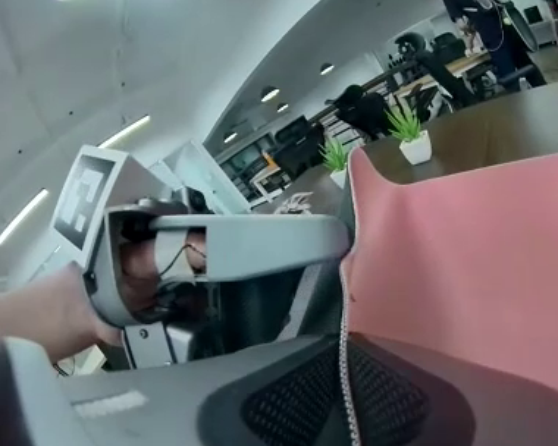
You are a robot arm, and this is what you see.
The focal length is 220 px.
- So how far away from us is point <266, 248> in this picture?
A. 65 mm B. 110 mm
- B.
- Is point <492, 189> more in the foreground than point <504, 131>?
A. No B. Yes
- B.
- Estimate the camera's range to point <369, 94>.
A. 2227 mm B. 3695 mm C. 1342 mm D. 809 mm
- C.
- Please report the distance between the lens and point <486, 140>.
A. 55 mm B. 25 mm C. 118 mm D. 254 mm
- D.
